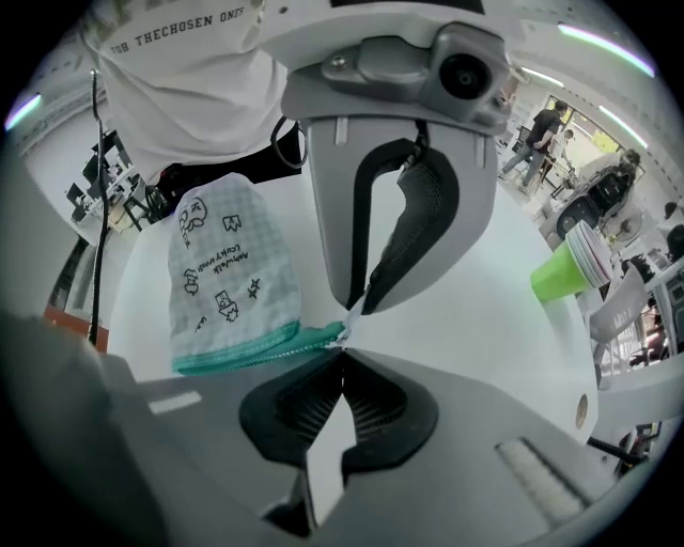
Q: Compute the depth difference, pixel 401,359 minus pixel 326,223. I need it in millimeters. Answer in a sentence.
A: The depth gap between pixel 326,223 and the farther pixel 401,359 is 20 millimeters.
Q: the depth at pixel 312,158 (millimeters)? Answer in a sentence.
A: The distance between the lens and pixel 312,158 is 76 millimeters.
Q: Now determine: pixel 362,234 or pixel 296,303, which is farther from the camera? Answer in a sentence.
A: Of pixel 362,234 and pixel 296,303, the one with the larger depth is pixel 296,303.
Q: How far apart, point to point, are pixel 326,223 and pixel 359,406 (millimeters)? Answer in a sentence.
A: The straight-line distance between pixel 326,223 and pixel 359,406 is 97 millimeters.
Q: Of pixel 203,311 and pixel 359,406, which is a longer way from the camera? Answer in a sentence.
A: Comparing how far pixel 203,311 and pixel 359,406 are from the camera, the farther is pixel 203,311.
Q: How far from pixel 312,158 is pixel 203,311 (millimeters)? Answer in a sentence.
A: The straight-line distance between pixel 203,311 and pixel 312,158 is 152 millimeters.
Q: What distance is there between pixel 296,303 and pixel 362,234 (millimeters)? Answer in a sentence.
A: The real-world distance between pixel 296,303 and pixel 362,234 is approximately 74 millimeters.
